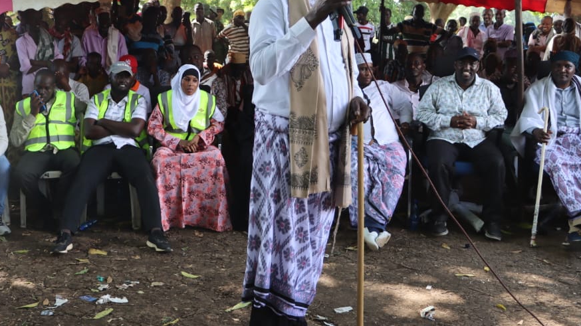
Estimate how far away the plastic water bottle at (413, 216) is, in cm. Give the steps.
Opposite edges: (413, 201), (413, 230)
Real size: about 27.4 cm
Size in pixels = 230 - 201 = 29 px
Focal length: about 660 px
Distance = focal length * real size / size in pixels = 660 * 27.4 / 29 = 623.6 cm
